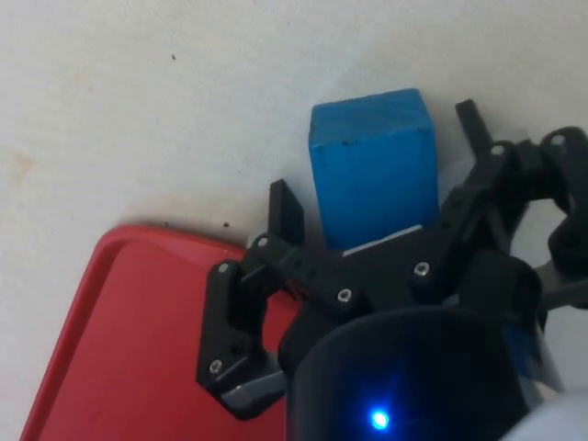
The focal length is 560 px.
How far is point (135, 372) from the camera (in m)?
0.348
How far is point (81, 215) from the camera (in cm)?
29.4
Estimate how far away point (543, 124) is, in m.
0.257
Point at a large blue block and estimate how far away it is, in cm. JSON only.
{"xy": [370, 142], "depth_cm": 21.1}
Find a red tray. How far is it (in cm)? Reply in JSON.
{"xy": [119, 378], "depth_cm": 35.1}
